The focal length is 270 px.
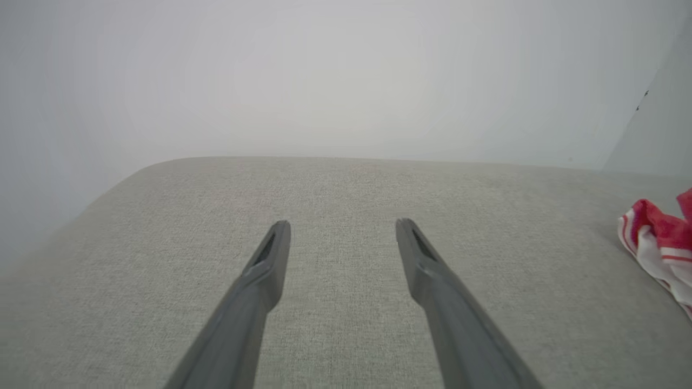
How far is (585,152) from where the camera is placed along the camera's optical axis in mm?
663

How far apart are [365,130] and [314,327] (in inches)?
19.26

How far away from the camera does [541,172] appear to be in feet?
1.409

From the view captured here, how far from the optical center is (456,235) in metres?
0.278

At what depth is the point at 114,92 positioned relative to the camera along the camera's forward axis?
0.562 m

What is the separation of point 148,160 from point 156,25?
31.3 centimetres

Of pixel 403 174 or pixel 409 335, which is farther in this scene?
pixel 403 174

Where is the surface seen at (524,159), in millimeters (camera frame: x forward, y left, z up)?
(668, -458, 67)

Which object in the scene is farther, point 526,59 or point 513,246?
point 526,59

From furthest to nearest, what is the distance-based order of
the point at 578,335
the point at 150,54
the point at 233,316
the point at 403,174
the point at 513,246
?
the point at 150,54 > the point at 403,174 > the point at 513,246 > the point at 578,335 > the point at 233,316

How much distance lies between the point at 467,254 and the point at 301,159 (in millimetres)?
296

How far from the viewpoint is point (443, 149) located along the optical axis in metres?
0.649

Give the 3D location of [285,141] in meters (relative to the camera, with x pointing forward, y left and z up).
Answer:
(0.628, 0.138, 0.105)

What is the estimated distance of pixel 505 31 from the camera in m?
0.516

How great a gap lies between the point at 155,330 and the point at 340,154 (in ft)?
1.667

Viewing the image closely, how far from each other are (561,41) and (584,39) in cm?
5.1

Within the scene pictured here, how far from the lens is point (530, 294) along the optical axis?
0.219m

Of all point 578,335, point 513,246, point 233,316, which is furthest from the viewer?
point 513,246

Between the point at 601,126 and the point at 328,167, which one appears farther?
the point at 601,126

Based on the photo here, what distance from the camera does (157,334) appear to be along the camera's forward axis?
191 mm

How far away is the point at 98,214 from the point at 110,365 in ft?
0.782

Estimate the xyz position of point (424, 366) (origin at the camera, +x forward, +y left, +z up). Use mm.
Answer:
(176, -54, -121)

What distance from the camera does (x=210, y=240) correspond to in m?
0.274
